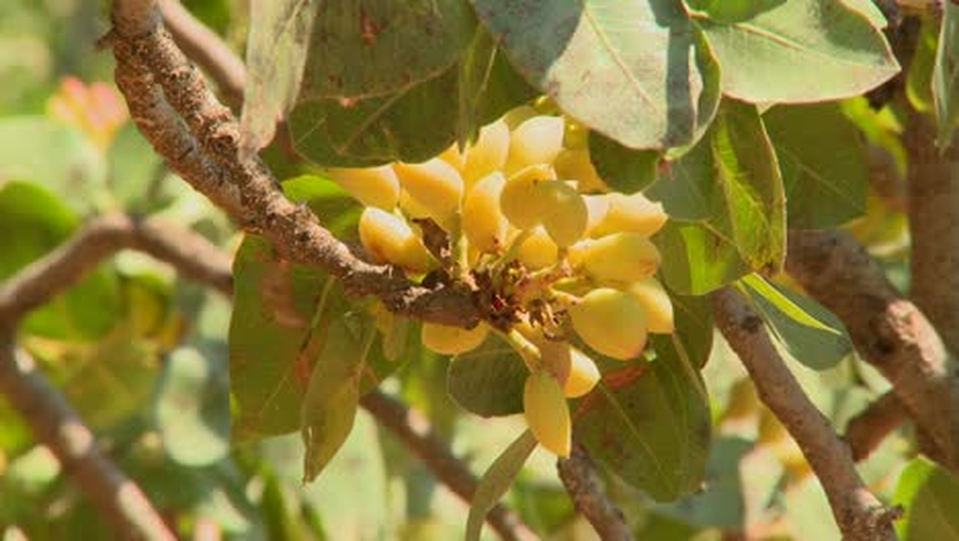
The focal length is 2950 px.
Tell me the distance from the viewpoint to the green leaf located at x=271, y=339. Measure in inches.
30.2 inches
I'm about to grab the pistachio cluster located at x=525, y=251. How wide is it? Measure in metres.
0.073 metres
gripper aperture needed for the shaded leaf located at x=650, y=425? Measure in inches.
1.7 inches
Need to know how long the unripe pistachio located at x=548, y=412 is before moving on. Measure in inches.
0.8 inches
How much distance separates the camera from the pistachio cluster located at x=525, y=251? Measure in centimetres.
69.3 centimetres
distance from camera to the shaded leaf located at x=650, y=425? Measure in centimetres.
78.1 centimetres
